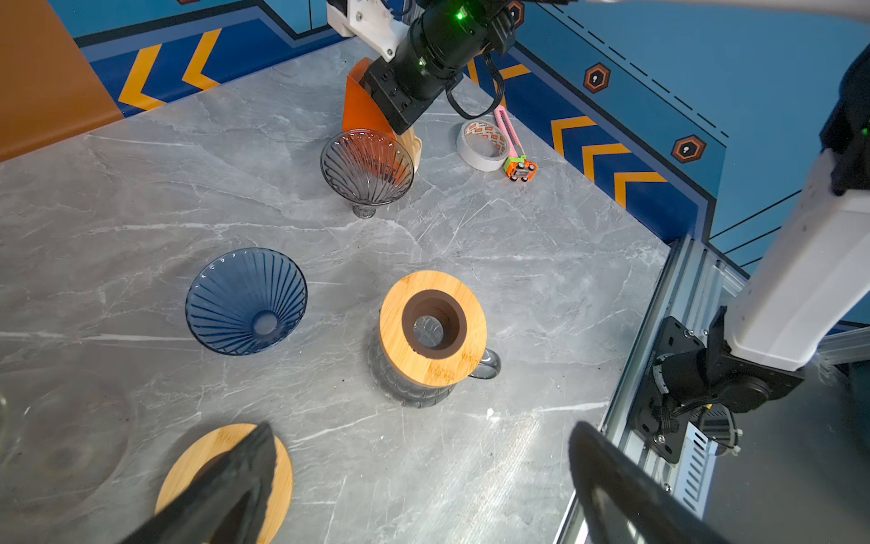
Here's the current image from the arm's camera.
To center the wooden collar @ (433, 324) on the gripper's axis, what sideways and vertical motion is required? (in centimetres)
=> 1.3 right, then 9.3 down
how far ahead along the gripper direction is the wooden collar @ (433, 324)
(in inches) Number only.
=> 7.1
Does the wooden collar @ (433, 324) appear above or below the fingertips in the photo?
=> above
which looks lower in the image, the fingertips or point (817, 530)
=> point (817, 530)
